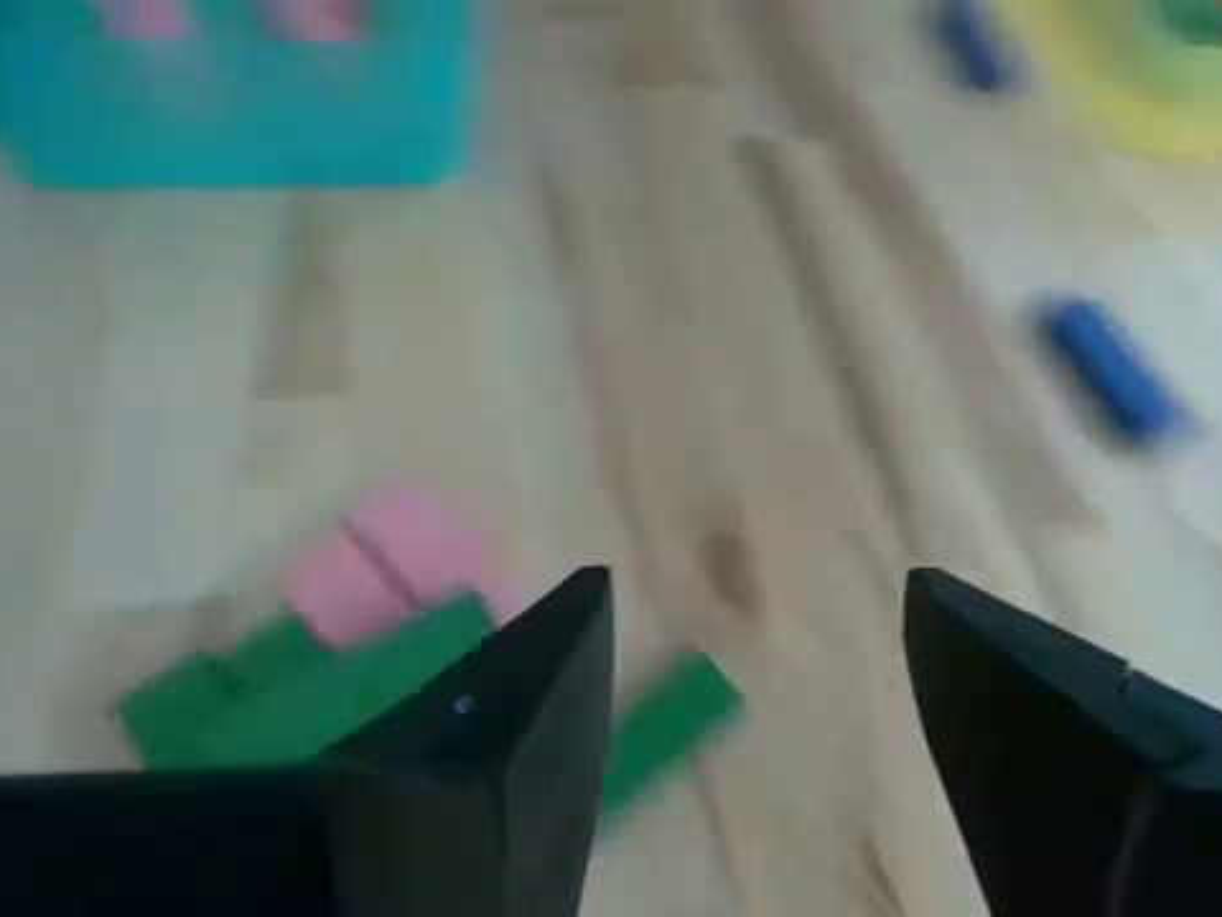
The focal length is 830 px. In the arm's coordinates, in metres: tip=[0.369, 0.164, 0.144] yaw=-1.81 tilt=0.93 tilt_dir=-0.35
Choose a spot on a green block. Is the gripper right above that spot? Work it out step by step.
Green block: pixel (688, 709)
Where the gripper would land: (664, 806)
Gap right in the image ≈ 0.005 m
Gap up in the image ≈ 0.025 m
Image right, in the arm's axes = (cos(yaw), sin(yaw)) = (cos(-1.81), sin(-1.81)) = (-0.237, -0.972)
Image up, in the arm's axes = (-sin(yaw), cos(yaw)) = (0.972, -0.237)
Move = gap right × image right + gap up × image up = 0.005 × (-0.237, -0.972) + 0.025 × (0.972, -0.237) = (0.023, -0.011) m
New position = tip + move = (0.369, 0.164) + (0.023, -0.011) = (0.392, 0.153) m
Length of the move = √(0.023² + (-0.011)²) = 0.025 m
Lined up (within 0.02 m)? 0.025 ≥ 0.02, so no
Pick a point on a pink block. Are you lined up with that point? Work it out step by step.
Pink block: pixel (337, 589)
Where the gripper would land: (664, 806)
Gap right in the image ≈ -0.098 m
Gap up in the image ≈ 0.053 m
Image right, in the arm's axes = (cos(yaw), sin(yaw)) = (cos(-1.81), sin(-1.81)) = (-0.237, -0.972)
Image up, in the arm's axes = (-sin(yaw), cos(yaw)) = (0.972, -0.237)
Move = gap right × image right + gap up × image up = -0.098 × (-0.237, -0.972) + 0.053 × (0.972, -0.237) = (0.075, 0.083) m
New position = tip + move = (0.369, 0.164) + (0.075, 0.083) = (0.444, 0.247) m
Length of the move = √(0.075² + 0.083²) = 0.112 m
Lined up (within 0.02 m)? 0.112 ≥ 0.02, so no
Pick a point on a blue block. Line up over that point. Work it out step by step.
Blue block: pixel (1095, 347)
Where the gripper would land: (664, 806)
Gap right in the image ≈ 0.179 m
Gap up in the image ≈ 0.187 m
Image right, in the arm's axes = (cos(yaw), sin(yaw)) = (cos(-1.81), sin(-1.81)) = (-0.237, -0.972)
Image up, in the arm's axes = (-sin(yaw), cos(yaw)) = (0.972, -0.237)
Move = gap right × image right + gap up × image up = 0.179 × (-0.237, -0.972) + 0.187 × (0.972, -0.237) = (0.139, -0.218) m
New position = tip + move = (0.369, 0.164) + (0.139, -0.218) = (0.508, -0.054) m
Length of the move = √(0.139² + (-0.218)²) = 0.259 m
Already lined up (within 0.02 m)? 0.259 ≥ 0.02, so no
